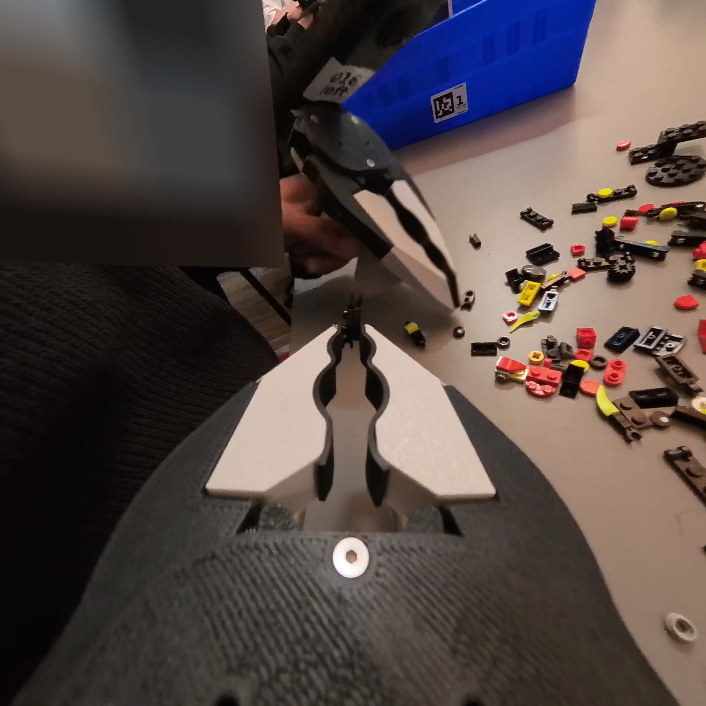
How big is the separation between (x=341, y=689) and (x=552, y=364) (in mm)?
182

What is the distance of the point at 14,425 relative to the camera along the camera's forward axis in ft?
0.467

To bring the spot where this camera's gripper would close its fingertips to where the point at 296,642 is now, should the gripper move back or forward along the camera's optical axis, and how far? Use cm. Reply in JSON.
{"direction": "back", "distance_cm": 11.2}

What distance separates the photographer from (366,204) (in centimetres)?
18.6

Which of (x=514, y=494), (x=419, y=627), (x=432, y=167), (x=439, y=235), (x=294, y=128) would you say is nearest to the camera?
(x=419, y=627)

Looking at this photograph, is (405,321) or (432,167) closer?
(405,321)

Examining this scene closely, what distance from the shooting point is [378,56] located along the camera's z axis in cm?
16.8

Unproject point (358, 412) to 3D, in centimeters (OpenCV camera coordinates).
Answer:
(0.4, 4.3, 21.1)

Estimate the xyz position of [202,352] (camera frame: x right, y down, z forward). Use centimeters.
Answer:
(-12.3, -0.1, 24.3)

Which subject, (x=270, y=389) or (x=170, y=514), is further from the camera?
(x=270, y=389)

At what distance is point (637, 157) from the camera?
0.769 feet

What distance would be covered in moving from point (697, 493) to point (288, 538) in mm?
176

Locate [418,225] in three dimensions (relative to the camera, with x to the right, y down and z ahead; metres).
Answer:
(0.046, -0.090, 0.209)

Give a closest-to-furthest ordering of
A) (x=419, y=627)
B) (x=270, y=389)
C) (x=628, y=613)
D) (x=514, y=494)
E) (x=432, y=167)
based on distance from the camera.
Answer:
(x=419, y=627) → (x=514, y=494) → (x=270, y=389) → (x=628, y=613) → (x=432, y=167)

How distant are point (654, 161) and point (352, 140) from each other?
0.239m

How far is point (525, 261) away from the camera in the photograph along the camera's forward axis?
228 millimetres

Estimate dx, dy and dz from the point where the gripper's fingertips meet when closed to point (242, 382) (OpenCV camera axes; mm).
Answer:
(-95, 40, 104)

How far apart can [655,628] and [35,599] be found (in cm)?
25.3

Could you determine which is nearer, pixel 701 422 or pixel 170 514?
pixel 170 514

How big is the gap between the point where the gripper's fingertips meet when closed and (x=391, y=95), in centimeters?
36.5

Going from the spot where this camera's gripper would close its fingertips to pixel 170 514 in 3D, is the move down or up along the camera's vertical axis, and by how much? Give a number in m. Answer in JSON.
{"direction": "down", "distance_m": 0.047}

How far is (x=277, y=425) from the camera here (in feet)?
0.260

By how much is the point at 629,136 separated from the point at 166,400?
43.3 centimetres

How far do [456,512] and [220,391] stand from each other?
0.223 m

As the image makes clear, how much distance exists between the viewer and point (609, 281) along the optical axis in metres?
0.192

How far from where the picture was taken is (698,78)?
26.4 centimetres

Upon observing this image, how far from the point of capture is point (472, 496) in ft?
0.208
